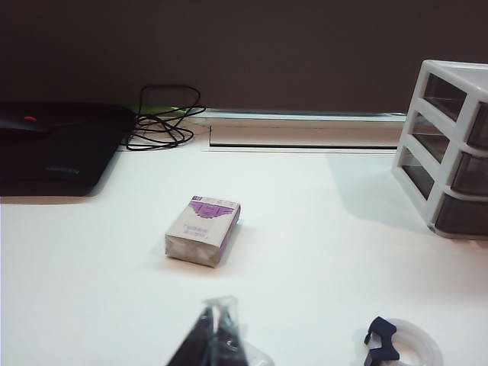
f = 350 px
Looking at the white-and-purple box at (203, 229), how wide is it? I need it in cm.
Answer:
About 5.9 centimetres.
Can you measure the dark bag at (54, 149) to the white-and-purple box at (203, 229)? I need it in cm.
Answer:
About 26.5 centimetres.
